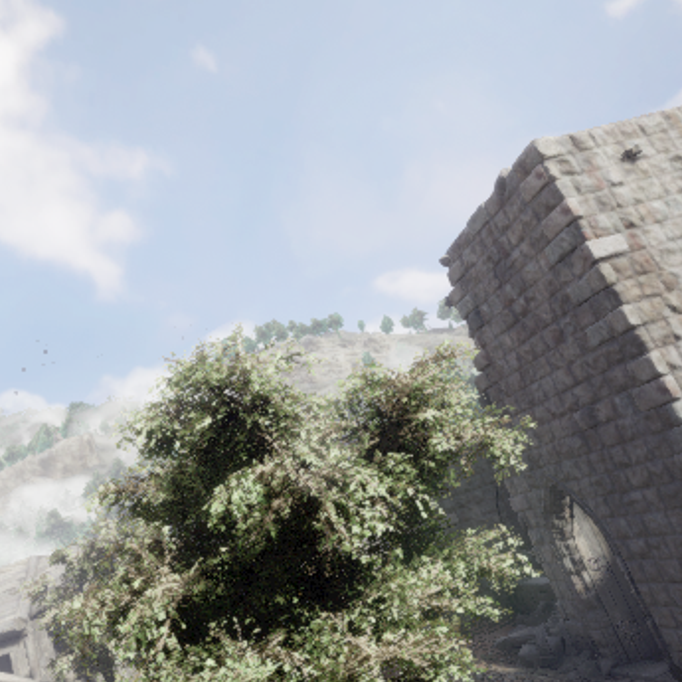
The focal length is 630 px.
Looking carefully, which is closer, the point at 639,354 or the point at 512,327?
the point at 639,354

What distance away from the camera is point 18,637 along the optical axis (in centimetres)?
2454

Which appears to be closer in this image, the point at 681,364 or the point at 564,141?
the point at 681,364

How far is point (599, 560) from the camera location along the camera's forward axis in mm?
14625

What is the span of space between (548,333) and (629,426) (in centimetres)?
229

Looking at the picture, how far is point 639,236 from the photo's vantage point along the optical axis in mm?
11998

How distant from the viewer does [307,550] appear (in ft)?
25.0

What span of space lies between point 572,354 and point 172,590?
8992mm

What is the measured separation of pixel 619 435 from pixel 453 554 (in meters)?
5.14

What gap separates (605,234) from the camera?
11851 mm

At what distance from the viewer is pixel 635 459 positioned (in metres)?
12.0

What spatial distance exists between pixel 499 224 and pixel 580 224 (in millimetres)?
2117

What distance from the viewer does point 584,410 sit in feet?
41.8

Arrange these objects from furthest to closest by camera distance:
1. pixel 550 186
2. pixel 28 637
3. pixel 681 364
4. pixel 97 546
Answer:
1. pixel 28 637
2. pixel 97 546
3. pixel 550 186
4. pixel 681 364

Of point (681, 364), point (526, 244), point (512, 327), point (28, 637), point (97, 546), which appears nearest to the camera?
point (681, 364)

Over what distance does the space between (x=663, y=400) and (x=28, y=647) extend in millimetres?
25693

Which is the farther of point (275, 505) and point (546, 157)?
point (546, 157)

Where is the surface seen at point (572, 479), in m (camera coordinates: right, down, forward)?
(4.55, 2.89, 13.75)

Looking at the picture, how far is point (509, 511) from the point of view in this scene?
88.5ft

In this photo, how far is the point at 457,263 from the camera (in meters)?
15.4

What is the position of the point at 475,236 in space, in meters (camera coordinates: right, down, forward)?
(2.74, -2.20, 14.55)

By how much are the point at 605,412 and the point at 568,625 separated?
598 cm

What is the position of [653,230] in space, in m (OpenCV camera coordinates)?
(5.21, -1.84, 12.11)
